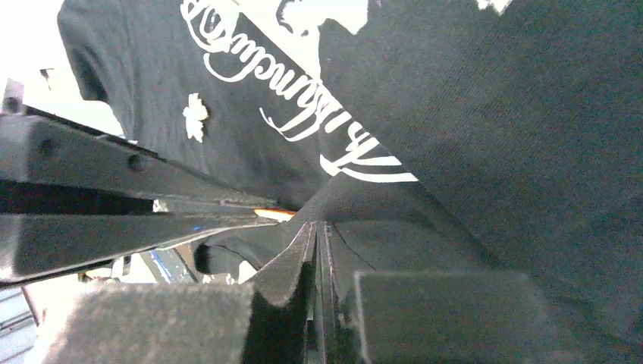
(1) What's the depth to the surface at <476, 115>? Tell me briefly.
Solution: About 0.13 m.
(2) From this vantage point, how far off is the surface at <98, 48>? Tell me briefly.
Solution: Roughly 0.36 m.
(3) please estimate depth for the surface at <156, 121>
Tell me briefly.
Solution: The depth is 0.33 m.
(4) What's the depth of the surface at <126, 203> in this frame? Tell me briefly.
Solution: It's 0.15 m away.
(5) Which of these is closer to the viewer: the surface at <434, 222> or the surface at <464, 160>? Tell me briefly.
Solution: That's the surface at <464, 160>.
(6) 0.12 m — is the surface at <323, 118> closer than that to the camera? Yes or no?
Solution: no
